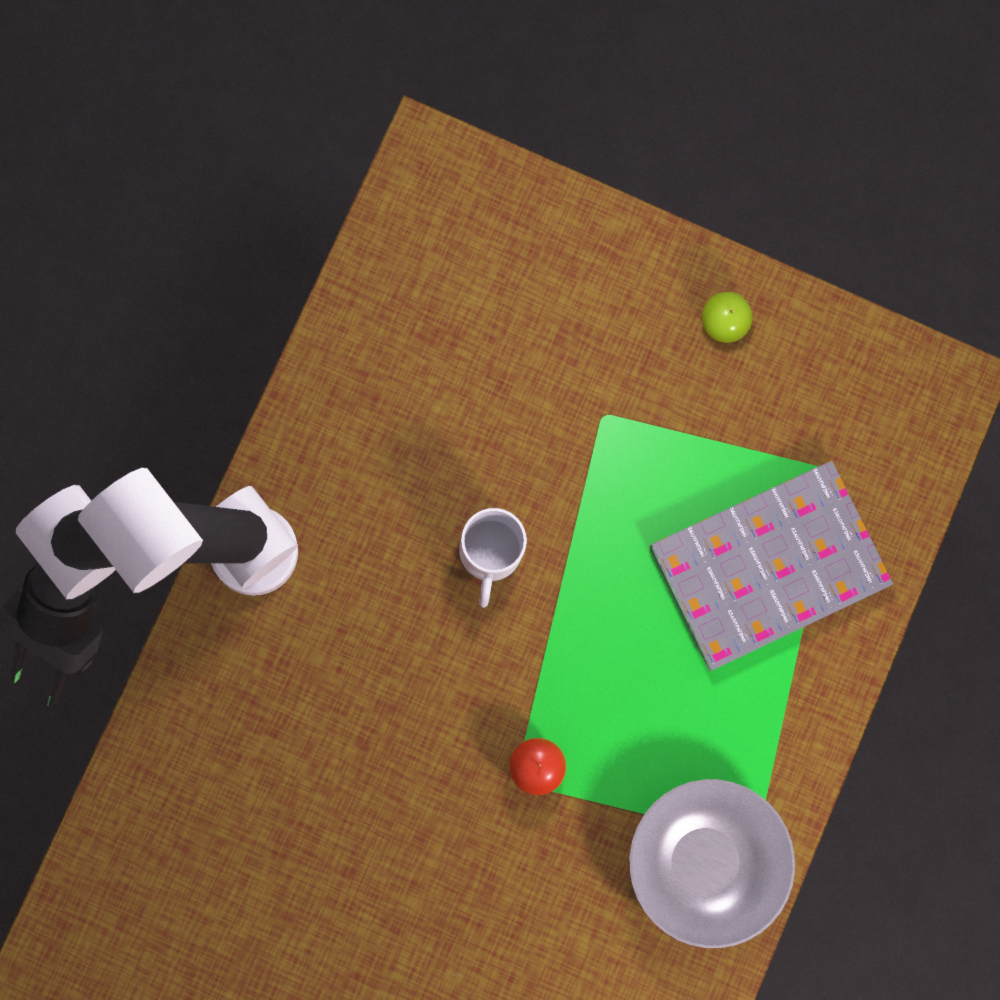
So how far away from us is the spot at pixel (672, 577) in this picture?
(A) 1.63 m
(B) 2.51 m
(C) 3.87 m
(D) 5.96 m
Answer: (B)
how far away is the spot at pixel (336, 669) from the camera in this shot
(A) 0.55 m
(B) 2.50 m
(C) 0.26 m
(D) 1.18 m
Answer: (B)
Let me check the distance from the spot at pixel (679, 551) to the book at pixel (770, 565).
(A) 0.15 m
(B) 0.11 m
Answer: (B)
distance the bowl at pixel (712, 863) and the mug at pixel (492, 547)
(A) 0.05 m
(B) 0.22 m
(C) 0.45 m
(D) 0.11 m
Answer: (C)
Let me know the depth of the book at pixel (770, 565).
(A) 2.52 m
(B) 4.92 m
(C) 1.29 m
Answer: (A)
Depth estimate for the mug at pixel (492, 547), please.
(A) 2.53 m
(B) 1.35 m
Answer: (A)
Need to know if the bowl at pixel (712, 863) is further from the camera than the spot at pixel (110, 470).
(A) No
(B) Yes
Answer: (A)
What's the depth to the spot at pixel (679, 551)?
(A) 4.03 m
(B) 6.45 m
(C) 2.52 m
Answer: (C)
